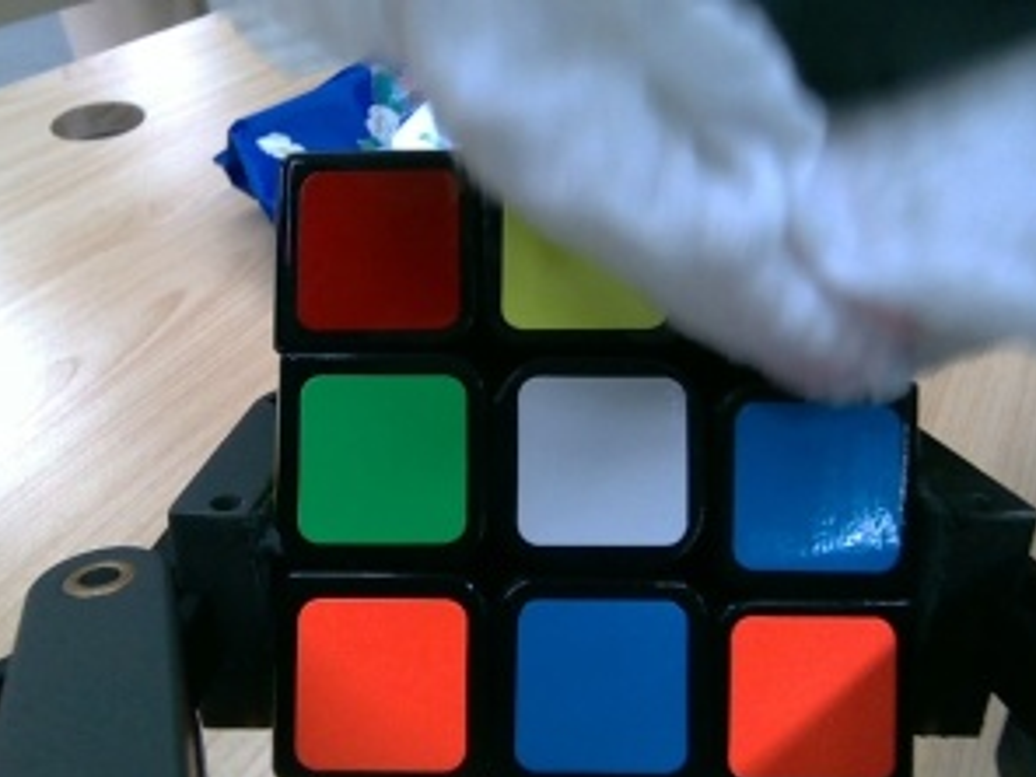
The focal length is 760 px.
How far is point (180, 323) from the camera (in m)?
0.294
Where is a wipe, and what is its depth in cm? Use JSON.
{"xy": [740, 194], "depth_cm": 6.1}
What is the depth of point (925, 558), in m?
0.073
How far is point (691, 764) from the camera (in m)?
0.073
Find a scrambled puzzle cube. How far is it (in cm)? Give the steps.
Location: (600, 526)
Endpoints: (277, 470), (907, 483)
Size in the image = sqrt((907 - 277)**2 + (483 - 470)**2) = 630 px
True size ~ 6.1 cm
Distance from the camera = focal length * true size / size in the image = 760 * 6.1 / 630 = 7.4 cm
